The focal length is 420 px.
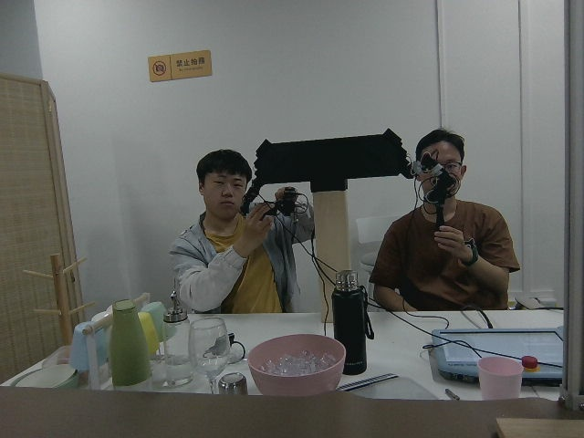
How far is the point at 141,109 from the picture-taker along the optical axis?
2.536m

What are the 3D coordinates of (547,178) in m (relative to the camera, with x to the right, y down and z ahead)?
(1.451, -0.244, 2.406)

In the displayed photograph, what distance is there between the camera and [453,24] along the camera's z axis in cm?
230.2

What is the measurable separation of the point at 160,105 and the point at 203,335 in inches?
81.16

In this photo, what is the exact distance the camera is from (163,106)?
2.522 m

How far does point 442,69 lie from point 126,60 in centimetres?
181.5

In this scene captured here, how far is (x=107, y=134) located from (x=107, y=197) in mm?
385

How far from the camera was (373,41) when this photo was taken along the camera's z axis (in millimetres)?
2358

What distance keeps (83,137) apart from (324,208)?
2.080m

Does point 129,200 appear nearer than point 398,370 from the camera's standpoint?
No

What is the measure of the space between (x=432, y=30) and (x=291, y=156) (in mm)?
1674

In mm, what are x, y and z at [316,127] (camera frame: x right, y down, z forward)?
(138, -547, 2467)

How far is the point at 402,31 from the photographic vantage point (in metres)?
2.334

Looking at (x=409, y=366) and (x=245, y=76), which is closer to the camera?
(x=409, y=366)

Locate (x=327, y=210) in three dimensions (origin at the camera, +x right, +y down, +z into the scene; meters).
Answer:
(0.089, -0.028, 1.093)

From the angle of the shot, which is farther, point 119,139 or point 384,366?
point 119,139

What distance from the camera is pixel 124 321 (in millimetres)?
772

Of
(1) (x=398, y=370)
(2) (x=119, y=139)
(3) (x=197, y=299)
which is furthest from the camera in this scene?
(2) (x=119, y=139)

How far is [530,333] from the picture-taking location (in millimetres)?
899

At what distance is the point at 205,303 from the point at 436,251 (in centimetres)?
81.9

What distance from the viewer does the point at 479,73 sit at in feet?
7.657

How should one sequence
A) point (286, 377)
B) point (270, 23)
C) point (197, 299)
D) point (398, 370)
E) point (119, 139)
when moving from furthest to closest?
1. point (119, 139)
2. point (270, 23)
3. point (197, 299)
4. point (398, 370)
5. point (286, 377)

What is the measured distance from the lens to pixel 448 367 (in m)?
0.809
